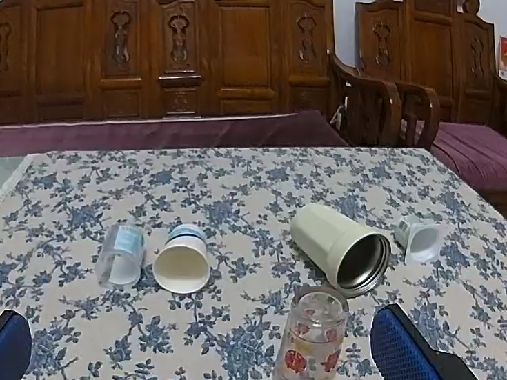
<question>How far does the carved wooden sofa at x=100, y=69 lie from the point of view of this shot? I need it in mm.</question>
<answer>About 1529 mm</answer>
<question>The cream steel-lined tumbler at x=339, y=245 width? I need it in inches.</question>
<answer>About 3.0 in</answer>
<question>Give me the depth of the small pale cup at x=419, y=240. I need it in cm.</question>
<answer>About 56.2 cm</answer>
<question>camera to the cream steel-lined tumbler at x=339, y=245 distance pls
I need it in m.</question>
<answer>About 0.493 m</answer>
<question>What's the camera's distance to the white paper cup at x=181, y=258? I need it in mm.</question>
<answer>About 517 mm</answer>
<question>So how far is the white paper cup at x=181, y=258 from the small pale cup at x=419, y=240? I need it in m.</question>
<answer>About 0.346 m</answer>
